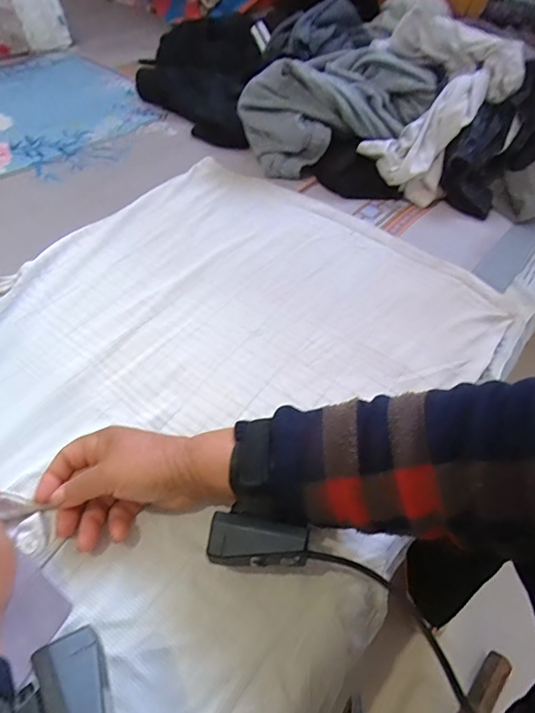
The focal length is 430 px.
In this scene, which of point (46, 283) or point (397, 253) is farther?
point (397, 253)

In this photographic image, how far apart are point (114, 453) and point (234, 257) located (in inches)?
12.78

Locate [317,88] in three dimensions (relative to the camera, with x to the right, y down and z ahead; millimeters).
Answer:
(76, -407, 659)

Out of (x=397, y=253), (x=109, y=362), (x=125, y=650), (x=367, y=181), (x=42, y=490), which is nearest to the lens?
(x=125, y=650)

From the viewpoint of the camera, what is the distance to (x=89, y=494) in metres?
0.32

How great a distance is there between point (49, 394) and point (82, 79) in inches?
33.09

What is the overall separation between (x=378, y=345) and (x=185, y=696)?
1.175ft

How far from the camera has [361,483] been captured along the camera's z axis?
282 mm

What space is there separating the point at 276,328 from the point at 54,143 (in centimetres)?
56.1

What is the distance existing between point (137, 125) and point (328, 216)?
44.3 centimetres

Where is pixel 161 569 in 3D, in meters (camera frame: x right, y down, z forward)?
(-0.080, 0.162, 0.329)

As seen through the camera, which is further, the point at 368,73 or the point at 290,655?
the point at 368,73

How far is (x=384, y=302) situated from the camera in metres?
0.53

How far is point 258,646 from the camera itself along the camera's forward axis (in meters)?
0.31

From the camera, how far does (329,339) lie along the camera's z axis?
48.3 centimetres

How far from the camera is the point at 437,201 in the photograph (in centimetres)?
67.2

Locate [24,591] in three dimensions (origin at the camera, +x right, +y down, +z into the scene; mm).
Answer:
(-169, 163, 302)

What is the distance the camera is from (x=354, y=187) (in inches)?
27.64

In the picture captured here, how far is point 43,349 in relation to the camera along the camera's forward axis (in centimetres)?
44.5

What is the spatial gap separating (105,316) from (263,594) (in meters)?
0.32

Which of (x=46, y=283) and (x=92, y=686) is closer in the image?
(x=92, y=686)

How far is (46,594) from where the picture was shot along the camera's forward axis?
0.31 metres

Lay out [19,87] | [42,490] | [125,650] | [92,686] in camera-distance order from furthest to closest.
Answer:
[19,87] → [42,490] → [125,650] → [92,686]
